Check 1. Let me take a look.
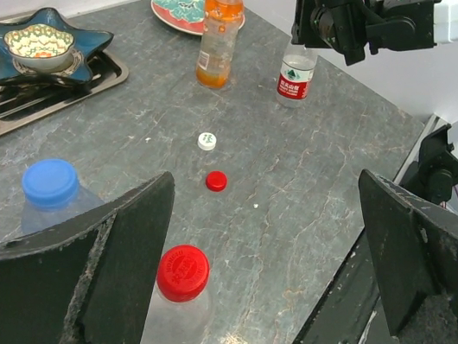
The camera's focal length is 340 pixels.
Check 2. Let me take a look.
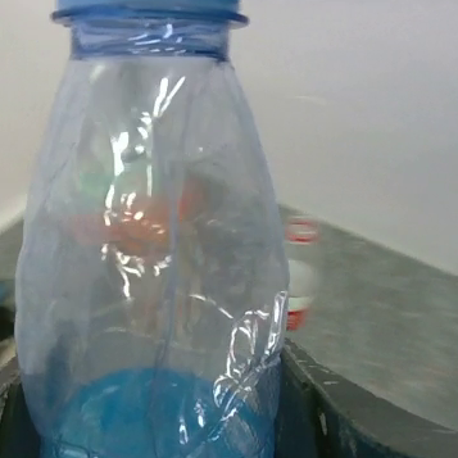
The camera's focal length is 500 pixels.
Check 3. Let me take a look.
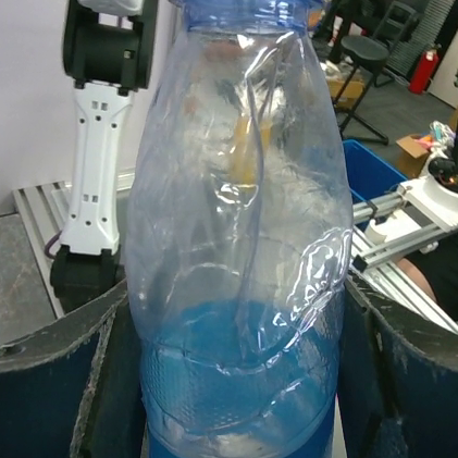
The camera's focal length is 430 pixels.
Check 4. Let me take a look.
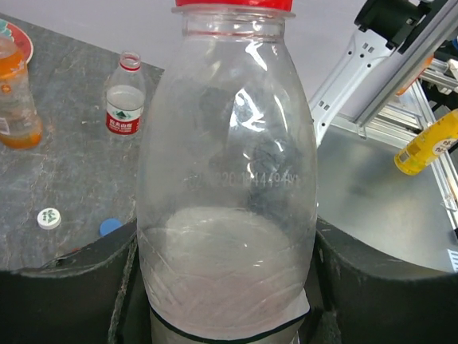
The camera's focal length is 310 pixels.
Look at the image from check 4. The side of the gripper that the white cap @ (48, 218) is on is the left.
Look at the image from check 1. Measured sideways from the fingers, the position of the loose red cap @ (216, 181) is 0.080 m to the left.
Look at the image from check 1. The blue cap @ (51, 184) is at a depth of 0.224 m.
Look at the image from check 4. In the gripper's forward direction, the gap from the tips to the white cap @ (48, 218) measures 0.143 m.
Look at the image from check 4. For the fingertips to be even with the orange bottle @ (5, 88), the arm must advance 0.256 m.
